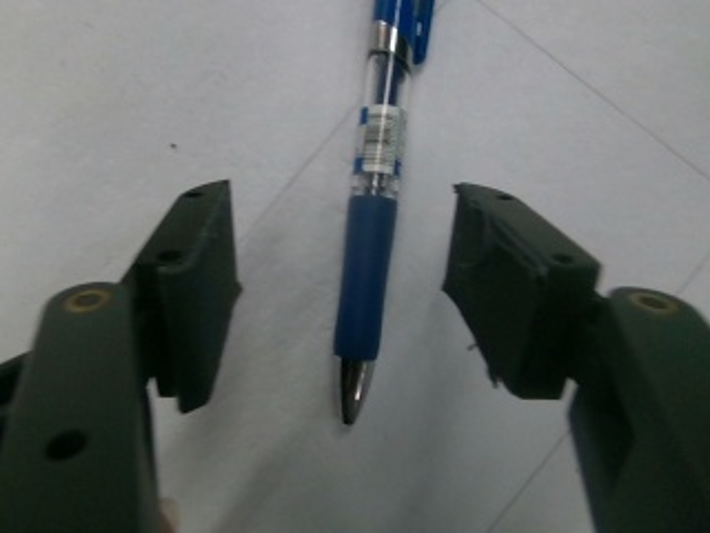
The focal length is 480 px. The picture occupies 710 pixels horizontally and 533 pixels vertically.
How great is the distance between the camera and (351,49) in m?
0.12

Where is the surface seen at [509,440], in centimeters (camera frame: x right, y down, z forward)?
(3.7, 4.2, 12.0)

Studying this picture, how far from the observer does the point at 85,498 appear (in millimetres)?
45

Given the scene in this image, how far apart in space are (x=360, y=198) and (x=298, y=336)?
0.122 feet

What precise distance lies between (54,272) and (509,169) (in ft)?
0.39

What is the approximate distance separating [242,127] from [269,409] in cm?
7.2

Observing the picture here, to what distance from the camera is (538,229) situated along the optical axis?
0.291 ft

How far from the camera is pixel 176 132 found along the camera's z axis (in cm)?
12.0

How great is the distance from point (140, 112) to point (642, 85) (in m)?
0.13

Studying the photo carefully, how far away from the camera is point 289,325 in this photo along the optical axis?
120 millimetres

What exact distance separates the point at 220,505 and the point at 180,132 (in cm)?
9.5

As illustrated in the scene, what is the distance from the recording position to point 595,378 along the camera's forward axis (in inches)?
3.12

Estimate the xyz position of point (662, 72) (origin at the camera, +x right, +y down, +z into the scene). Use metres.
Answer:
(0.077, -0.049, 0.128)

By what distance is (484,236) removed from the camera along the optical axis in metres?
0.09

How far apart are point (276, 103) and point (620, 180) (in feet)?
0.29

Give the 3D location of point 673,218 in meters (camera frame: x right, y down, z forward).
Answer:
(0.078, -0.012, 0.126)

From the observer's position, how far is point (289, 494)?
0.385 ft

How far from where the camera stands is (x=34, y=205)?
0.12 metres
